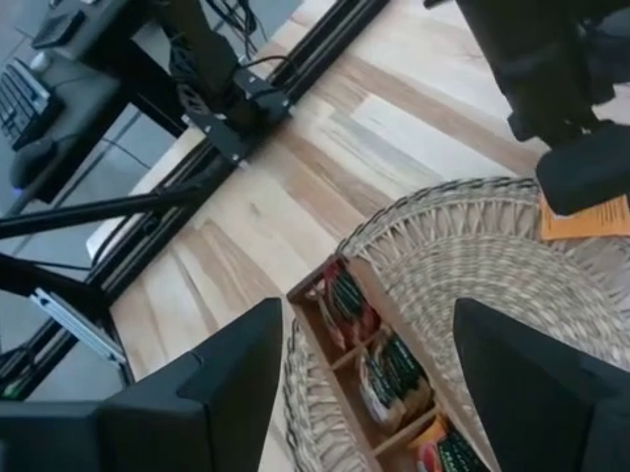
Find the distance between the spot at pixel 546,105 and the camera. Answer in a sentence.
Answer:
The depth of the spot at pixel 546,105 is 0.286 m.
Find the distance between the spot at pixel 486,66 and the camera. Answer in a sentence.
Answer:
The estimated depth of the spot at pixel 486,66 from the camera is 0.491 m.
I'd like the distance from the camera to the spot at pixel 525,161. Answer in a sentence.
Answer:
The z-distance from the camera to the spot at pixel 525,161 is 0.417 m.
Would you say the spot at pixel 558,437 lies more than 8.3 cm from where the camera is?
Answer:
no
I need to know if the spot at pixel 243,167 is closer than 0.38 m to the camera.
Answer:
no
